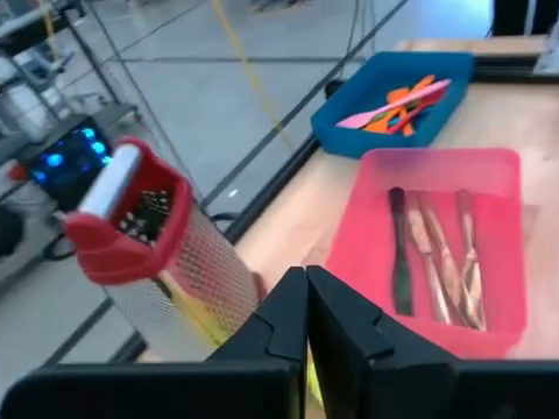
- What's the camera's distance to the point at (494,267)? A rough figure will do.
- roughly 43 centimeters
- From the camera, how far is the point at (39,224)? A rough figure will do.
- roughly 222 centimeters
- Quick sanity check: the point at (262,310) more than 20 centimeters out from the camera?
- no
